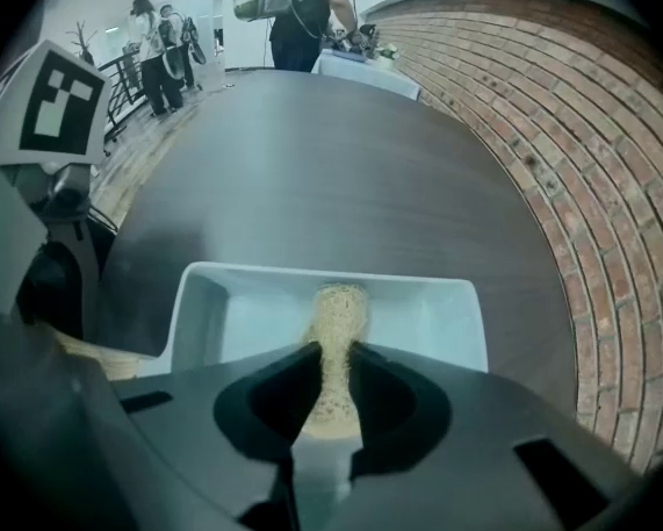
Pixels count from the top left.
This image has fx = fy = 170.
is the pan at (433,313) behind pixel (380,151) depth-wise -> Nope.
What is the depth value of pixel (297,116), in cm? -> About 22.7 centimeters.
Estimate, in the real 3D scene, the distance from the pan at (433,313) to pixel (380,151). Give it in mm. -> Roughly 225 millimeters.
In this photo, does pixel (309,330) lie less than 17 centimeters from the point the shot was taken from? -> Yep.
